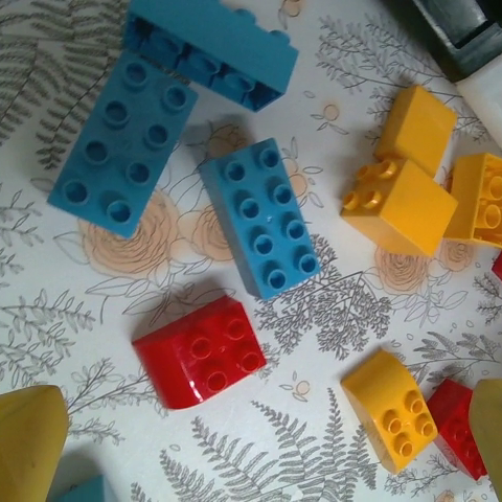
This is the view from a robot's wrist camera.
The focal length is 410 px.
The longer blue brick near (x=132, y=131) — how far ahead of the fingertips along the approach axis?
86 mm
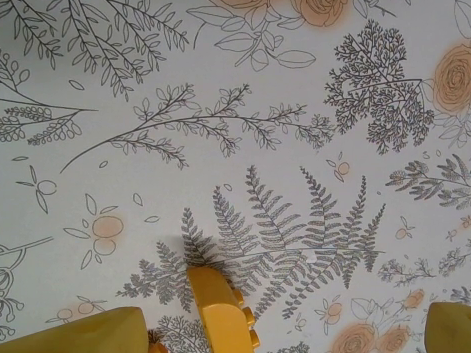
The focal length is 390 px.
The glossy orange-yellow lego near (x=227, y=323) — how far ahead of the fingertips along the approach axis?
66 mm
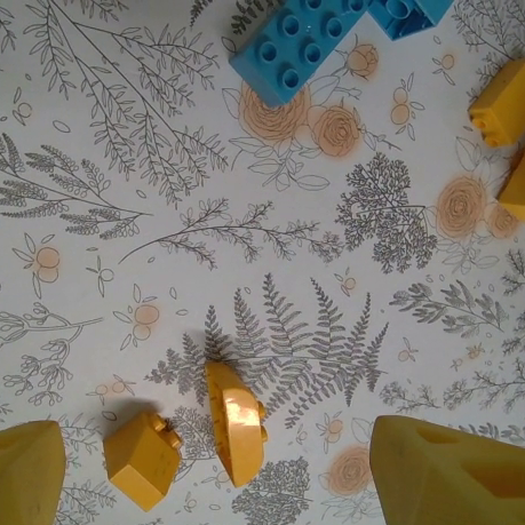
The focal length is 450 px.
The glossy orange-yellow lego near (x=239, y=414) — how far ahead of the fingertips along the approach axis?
109 mm
